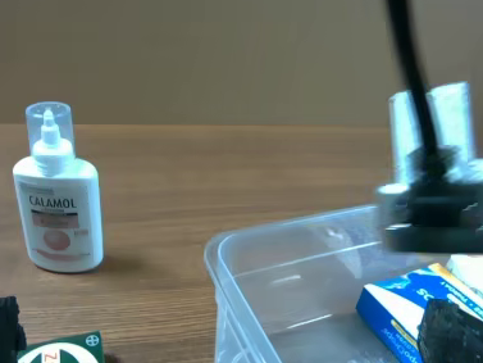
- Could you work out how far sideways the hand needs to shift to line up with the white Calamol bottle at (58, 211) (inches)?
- Left 4.8 in.
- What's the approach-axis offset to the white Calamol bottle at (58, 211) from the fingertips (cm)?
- 19.2 cm.
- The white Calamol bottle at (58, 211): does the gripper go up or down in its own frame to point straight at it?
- Down.
